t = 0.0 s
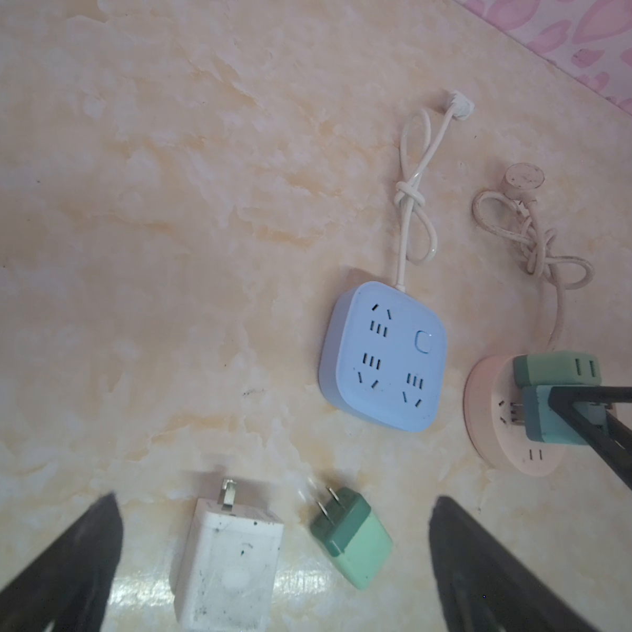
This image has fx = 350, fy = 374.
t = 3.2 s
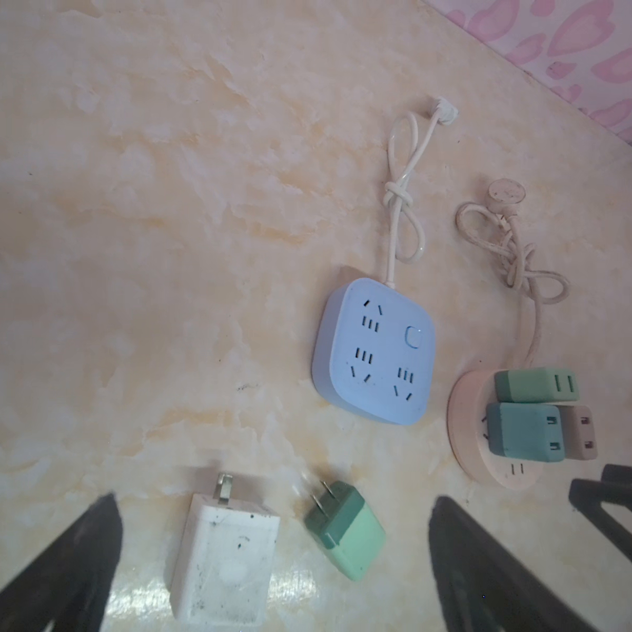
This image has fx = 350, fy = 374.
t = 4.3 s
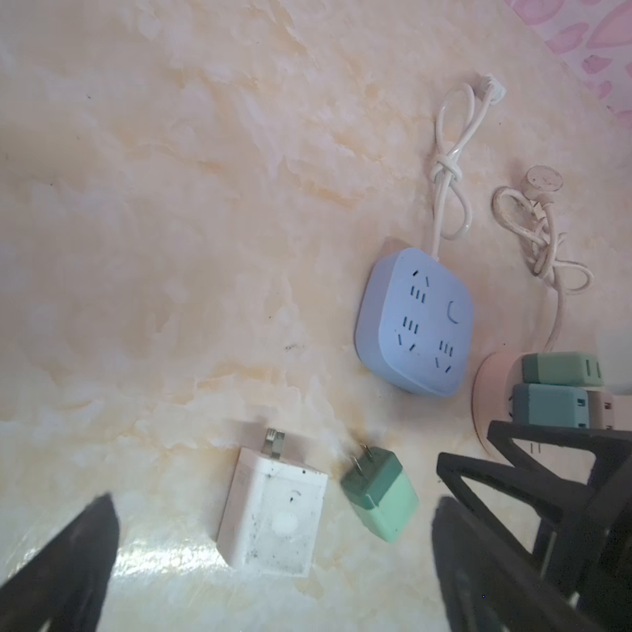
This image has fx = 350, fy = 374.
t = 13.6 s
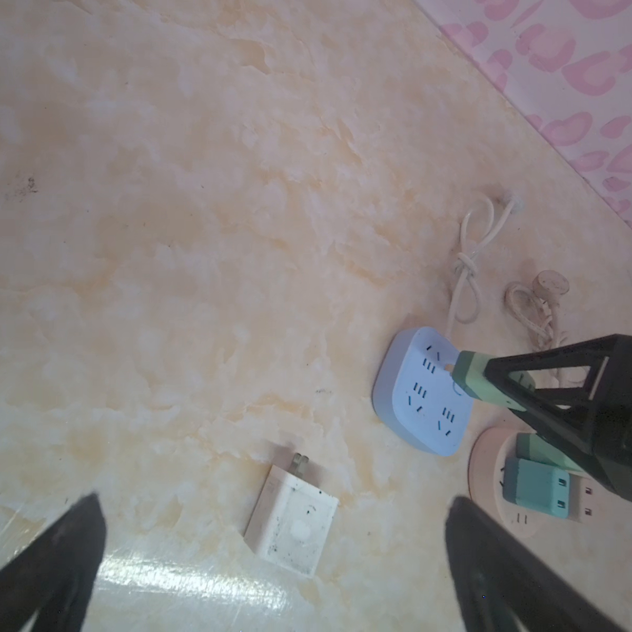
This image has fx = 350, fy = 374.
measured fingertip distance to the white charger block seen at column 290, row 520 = 188 millimetres
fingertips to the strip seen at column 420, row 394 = 272 millimetres
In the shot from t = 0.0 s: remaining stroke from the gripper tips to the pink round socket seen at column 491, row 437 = 163 millimetres
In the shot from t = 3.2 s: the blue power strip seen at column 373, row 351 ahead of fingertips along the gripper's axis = 172 millimetres
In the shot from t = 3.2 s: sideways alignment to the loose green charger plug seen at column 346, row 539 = Right: 53 millimetres
